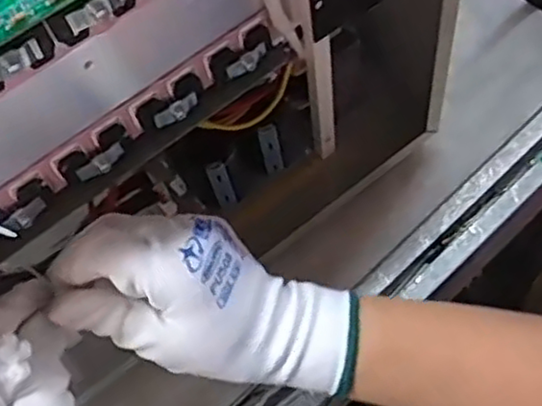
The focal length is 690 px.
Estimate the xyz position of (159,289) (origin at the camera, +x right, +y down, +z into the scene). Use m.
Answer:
(-0.051, 0.040, 0.319)

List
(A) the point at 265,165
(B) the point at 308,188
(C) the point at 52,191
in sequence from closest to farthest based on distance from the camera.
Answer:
(C) the point at 52,191 < (A) the point at 265,165 < (B) the point at 308,188

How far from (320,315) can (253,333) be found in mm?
43

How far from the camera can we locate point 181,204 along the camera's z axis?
18.59 inches

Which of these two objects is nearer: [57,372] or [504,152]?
[57,372]

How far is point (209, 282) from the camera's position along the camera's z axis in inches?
12.81

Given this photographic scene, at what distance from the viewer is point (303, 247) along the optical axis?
48.2 cm

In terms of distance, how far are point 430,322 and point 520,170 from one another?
191mm

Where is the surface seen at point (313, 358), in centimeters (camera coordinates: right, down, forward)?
(2.2, 8.0, 35.1)

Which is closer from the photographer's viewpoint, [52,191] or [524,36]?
[52,191]

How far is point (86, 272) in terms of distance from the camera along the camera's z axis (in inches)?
12.91

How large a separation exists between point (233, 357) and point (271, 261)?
5.82 inches

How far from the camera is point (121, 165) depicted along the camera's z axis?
35.8cm

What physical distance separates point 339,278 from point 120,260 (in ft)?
0.667

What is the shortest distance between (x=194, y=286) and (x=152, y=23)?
0.577 feet

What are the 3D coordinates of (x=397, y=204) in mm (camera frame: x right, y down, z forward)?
(91, 2, 488)

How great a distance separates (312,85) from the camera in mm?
433

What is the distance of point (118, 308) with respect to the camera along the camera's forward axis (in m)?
0.337

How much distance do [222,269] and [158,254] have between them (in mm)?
33

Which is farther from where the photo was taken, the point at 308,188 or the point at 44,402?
the point at 308,188

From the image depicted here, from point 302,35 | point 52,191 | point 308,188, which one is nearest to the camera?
point 52,191

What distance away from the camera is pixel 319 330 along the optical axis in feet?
1.170

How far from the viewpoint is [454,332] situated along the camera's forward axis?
1.185 ft
